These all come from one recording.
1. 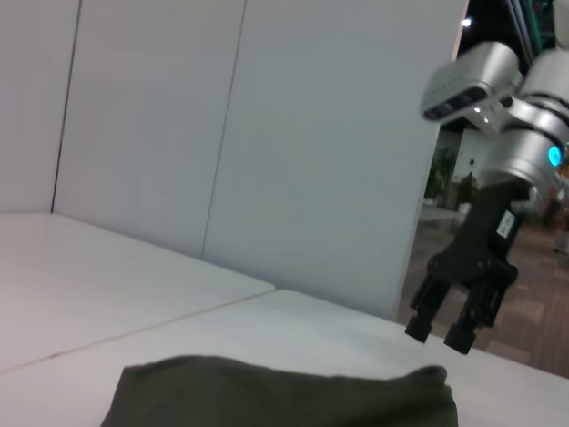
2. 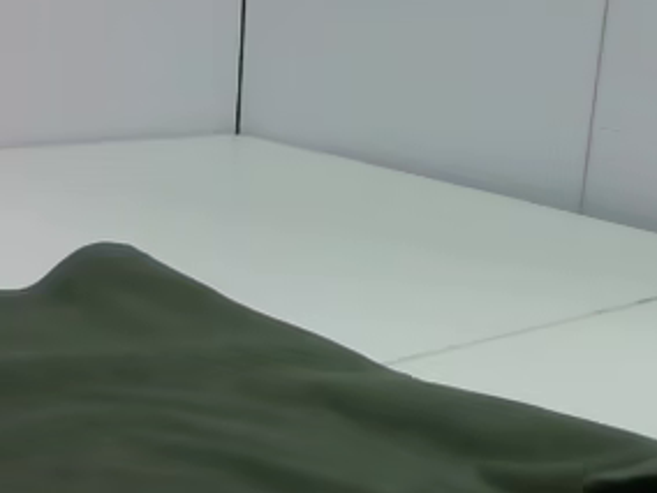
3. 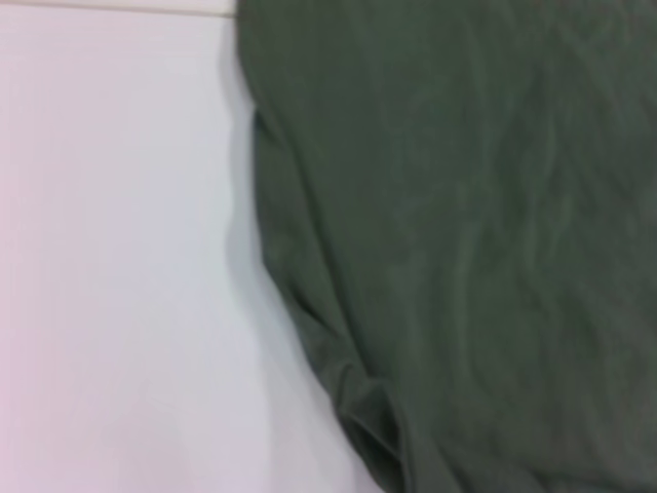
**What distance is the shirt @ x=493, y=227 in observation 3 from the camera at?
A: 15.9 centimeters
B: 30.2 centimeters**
B: 30.2 centimeters

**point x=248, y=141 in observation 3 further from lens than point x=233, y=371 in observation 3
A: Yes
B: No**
A: Yes

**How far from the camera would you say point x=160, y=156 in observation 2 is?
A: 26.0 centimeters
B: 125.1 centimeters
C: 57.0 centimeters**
B: 125.1 centimeters

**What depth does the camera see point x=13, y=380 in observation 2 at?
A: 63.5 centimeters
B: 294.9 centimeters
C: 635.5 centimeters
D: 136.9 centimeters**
A: 63.5 centimeters

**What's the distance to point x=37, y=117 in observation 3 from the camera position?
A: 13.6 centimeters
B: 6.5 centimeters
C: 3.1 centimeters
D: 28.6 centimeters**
D: 28.6 centimeters

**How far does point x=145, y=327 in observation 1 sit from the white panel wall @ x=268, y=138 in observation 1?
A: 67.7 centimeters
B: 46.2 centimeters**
B: 46.2 centimeters

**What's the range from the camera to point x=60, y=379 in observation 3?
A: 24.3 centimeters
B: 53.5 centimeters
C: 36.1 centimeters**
A: 24.3 centimeters

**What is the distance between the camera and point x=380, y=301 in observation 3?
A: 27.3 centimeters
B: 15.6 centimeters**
A: 27.3 centimeters

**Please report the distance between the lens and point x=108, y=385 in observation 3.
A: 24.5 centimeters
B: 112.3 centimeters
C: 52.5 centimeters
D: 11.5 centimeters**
A: 24.5 centimeters

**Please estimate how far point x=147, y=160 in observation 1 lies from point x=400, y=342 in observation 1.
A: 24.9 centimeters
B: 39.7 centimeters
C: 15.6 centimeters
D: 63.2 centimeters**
D: 63.2 centimeters

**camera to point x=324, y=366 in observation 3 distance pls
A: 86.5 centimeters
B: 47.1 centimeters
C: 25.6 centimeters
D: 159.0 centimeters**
C: 25.6 centimeters

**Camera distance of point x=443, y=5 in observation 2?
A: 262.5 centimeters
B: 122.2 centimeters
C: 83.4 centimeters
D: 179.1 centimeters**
B: 122.2 centimeters

